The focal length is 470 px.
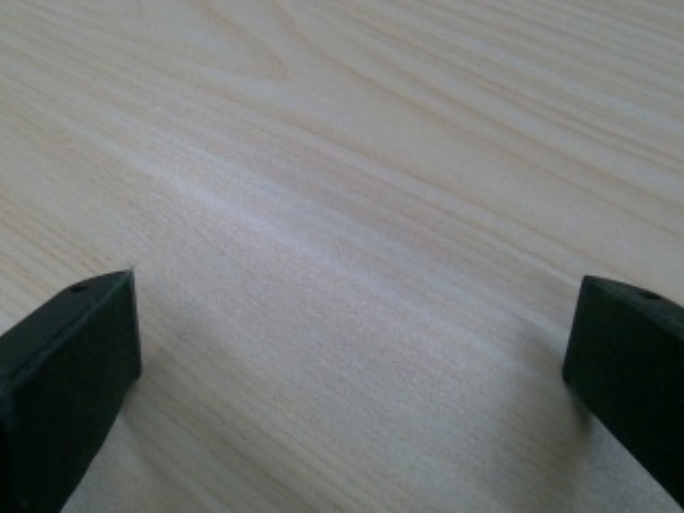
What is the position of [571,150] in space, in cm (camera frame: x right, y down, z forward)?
(6.2, -2.9, 13.2)

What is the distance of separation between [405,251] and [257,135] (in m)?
0.052

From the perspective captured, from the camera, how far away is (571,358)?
9.1 centimetres

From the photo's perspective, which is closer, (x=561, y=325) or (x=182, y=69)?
(x=561, y=325)

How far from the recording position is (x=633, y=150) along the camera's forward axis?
0.133m

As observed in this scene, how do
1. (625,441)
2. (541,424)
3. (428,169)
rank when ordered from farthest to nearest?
(428,169) → (541,424) → (625,441)

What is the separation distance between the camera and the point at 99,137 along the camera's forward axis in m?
0.123

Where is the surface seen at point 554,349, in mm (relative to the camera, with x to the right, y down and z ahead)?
(46, 20, 105)

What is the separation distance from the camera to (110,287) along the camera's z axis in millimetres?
72

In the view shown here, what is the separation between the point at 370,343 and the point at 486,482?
34 millimetres

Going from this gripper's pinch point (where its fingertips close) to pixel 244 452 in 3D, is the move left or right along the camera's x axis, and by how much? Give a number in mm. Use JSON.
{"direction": "left", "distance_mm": 19}

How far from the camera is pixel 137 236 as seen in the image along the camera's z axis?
110 mm

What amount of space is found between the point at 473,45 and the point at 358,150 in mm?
58

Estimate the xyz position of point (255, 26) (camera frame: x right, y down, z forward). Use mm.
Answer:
(-28, -75, 148)

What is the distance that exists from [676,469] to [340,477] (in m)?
0.053

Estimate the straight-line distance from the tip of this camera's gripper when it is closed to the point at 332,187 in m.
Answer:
0.026

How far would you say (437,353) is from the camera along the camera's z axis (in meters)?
0.102

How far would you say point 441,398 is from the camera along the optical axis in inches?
3.85

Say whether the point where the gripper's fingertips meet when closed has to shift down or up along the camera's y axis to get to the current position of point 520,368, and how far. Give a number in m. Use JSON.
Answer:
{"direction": "down", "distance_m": 0.017}

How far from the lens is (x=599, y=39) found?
0.154m

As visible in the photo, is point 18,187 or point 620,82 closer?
point 18,187

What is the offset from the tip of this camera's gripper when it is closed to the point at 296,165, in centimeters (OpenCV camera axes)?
(-1.2, -3.1, 1.0)

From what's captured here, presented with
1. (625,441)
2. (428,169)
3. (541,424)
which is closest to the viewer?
(625,441)

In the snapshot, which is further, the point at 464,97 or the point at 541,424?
the point at 464,97

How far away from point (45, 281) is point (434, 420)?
0.092 meters

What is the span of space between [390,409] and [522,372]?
3.0cm

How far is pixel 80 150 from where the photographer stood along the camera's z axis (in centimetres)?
12.1
